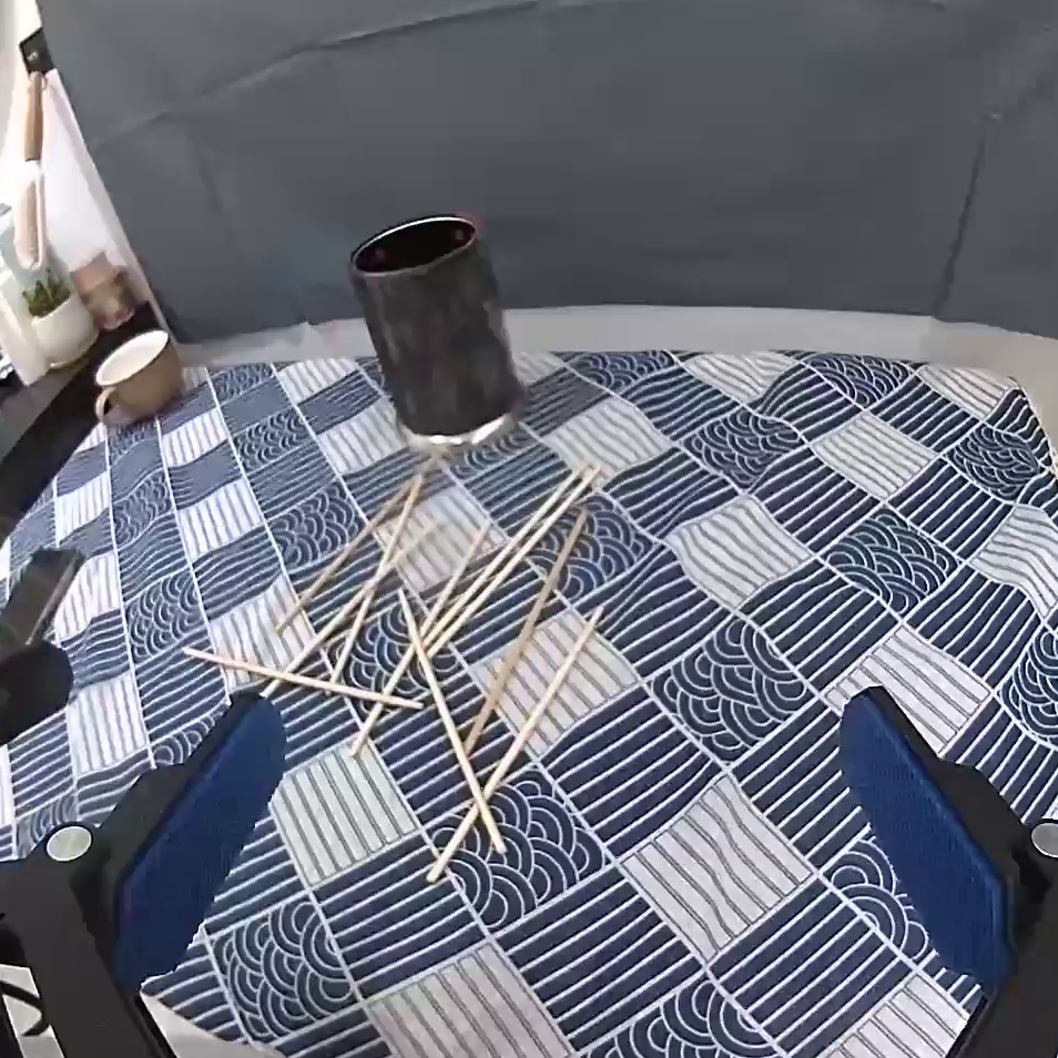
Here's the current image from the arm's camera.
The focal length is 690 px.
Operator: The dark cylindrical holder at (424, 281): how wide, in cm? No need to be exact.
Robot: 10 cm
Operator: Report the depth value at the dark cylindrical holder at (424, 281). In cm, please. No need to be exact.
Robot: 45 cm
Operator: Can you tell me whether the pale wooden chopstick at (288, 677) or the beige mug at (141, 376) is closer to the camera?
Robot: the pale wooden chopstick
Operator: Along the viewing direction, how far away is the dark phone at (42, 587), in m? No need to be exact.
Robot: 0.49 m
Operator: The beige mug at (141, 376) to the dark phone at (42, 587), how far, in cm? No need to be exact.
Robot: 26 cm
